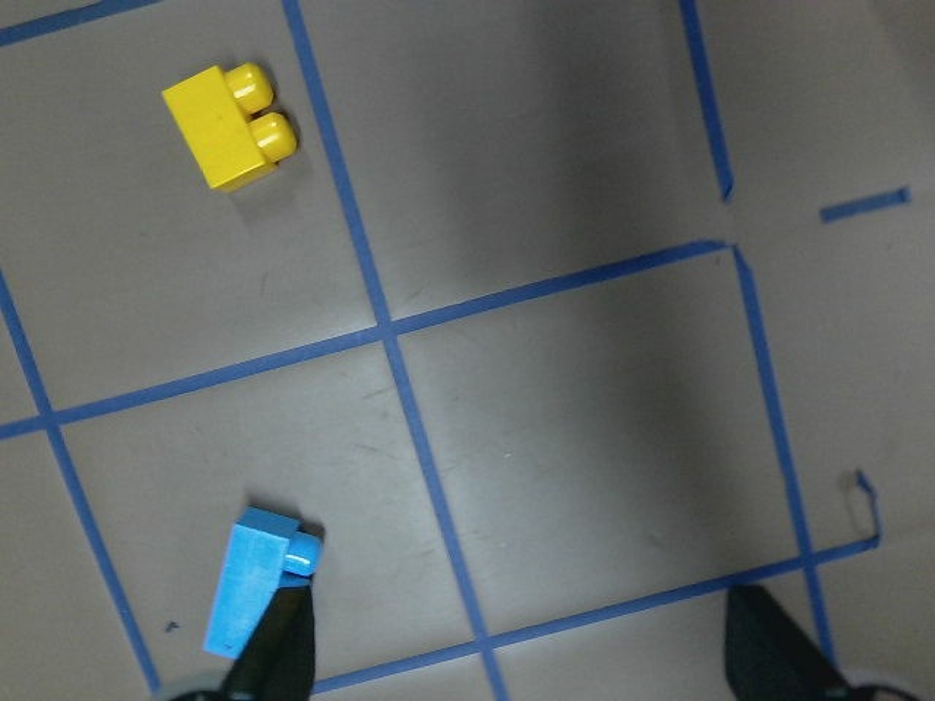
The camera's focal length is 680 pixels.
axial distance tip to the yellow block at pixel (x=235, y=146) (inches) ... 10.3
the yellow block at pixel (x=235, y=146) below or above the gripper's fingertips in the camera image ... above
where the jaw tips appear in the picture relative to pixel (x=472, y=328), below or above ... below
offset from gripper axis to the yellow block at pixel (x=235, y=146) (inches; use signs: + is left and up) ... [6.1, 6.0]
